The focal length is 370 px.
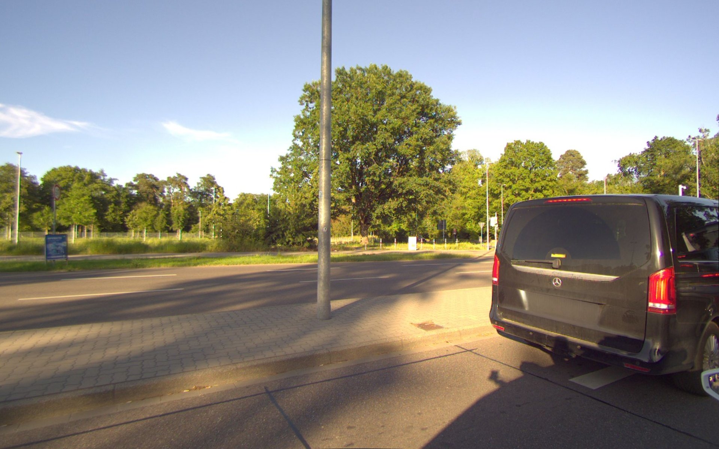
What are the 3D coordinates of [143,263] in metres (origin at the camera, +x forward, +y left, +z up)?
(14.50, 8.62, -1.39)

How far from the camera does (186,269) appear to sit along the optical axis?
41.0ft

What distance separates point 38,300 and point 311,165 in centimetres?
3129

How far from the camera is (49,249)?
13.3 m

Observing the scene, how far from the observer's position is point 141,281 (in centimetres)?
963

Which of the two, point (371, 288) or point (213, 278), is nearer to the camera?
point (371, 288)

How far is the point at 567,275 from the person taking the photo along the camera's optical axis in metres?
3.52

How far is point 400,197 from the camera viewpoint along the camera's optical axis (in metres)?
42.2

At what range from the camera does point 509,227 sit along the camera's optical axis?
417 cm

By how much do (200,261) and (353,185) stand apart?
81.9 feet

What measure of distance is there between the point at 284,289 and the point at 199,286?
2056mm

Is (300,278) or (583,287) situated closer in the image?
(583,287)

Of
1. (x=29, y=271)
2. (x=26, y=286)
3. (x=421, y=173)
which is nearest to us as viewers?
(x=26, y=286)

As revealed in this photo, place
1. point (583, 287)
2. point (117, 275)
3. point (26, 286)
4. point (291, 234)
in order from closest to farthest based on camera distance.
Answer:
point (583, 287), point (26, 286), point (117, 275), point (291, 234)

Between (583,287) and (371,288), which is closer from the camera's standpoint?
(583,287)

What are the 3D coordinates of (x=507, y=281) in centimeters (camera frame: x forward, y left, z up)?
(405, -160, -57)

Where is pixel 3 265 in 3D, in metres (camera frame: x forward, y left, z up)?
(12.67, 12.31, -1.26)

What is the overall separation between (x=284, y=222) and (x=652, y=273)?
25100 millimetres

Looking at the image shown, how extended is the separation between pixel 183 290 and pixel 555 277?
7.41 meters

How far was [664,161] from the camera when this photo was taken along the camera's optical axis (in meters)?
65.3

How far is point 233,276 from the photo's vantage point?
10809 mm

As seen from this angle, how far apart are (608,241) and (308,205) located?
87.4 ft

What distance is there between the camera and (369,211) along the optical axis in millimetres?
43175
